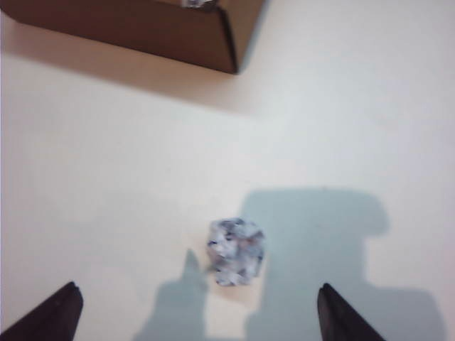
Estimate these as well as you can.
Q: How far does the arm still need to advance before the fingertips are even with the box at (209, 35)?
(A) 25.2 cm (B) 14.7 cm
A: B
